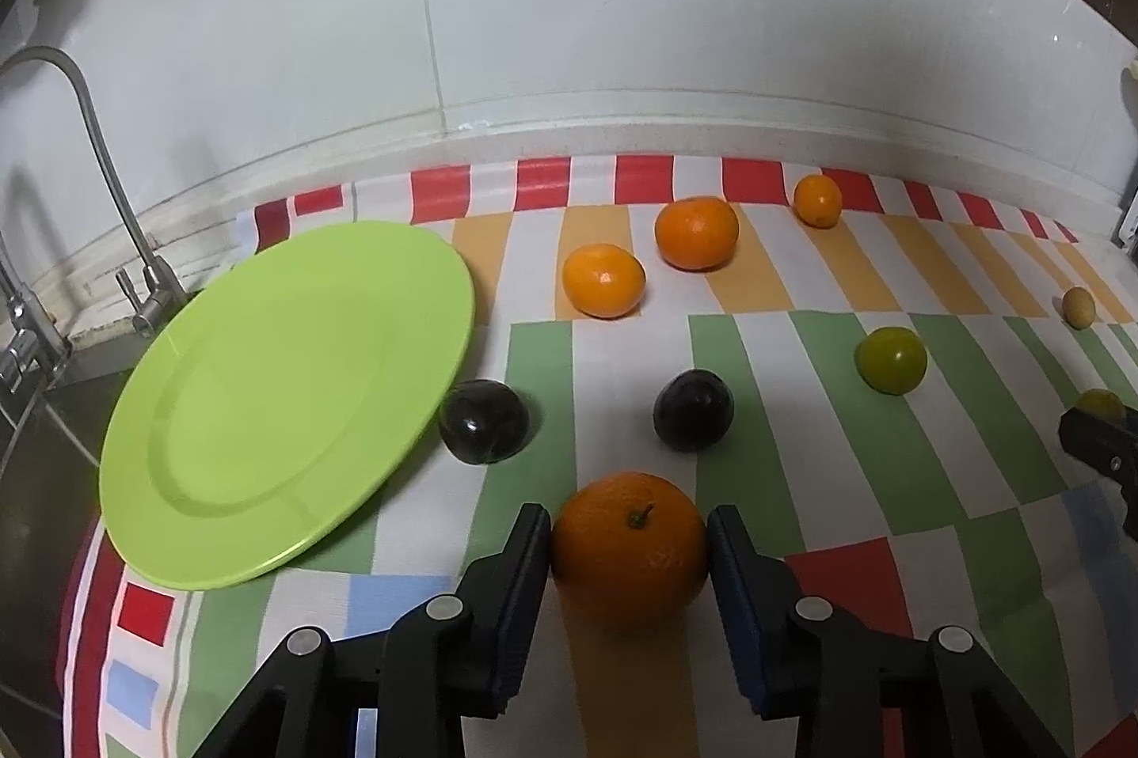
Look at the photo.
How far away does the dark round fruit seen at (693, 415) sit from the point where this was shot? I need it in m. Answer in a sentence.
The dark round fruit seen at (693, 415) has a depth from the camera of 0.155 m.
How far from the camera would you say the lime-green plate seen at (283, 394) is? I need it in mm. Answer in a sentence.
The lime-green plate seen at (283, 394) sits 179 mm from the camera.
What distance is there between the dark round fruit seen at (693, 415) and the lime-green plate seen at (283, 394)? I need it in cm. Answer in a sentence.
Measured point to point, the dark round fruit seen at (693, 415) and the lime-green plate seen at (283, 394) are 17.7 cm apart.
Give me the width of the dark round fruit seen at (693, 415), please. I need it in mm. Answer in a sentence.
The real width of the dark round fruit seen at (693, 415) is roughly 28 mm.
